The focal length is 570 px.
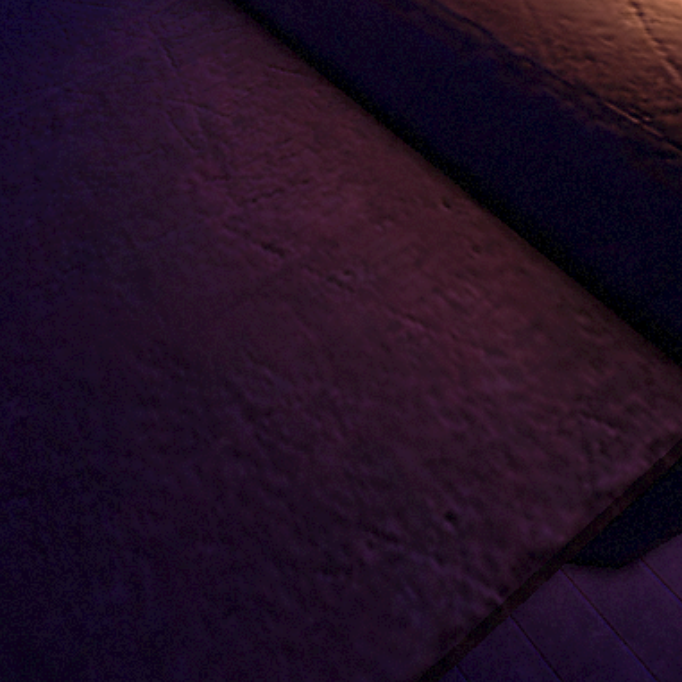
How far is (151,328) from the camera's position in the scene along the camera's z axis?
7.03 ft

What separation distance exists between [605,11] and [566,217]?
86 centimetres

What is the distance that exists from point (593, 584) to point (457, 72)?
3710 mm

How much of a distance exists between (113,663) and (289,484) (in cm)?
64

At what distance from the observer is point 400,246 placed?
7.05 ft

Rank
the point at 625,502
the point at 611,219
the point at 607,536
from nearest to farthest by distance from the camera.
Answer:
the point at 625,502
the point at 611,219
the point at 607,536

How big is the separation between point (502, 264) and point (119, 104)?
2.07m

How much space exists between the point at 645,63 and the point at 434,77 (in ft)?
2.56

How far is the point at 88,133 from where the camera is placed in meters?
2.75

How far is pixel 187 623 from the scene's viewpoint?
1649 mm

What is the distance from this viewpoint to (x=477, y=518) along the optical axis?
65.0 inches

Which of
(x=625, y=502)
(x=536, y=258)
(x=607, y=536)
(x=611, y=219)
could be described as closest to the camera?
(x=625, y=502)

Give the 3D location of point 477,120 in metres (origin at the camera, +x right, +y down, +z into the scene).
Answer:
(0.53, -0.86, 2.14)

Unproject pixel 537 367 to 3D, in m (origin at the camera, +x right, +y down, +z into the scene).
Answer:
(0.64, 0.08, 1.83)

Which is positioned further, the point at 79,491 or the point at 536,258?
the point at 536,258

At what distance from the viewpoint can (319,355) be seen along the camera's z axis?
1.98 meters

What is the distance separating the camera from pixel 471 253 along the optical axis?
6.83 ft

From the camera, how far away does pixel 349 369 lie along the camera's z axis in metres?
1.94

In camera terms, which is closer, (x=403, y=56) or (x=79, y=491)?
(x=79, y=491)

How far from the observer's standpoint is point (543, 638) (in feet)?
13.4

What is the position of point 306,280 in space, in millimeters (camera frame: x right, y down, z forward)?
(-121, -235, 2139)

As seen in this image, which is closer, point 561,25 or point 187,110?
point 561,25

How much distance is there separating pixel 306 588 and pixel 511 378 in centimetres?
87
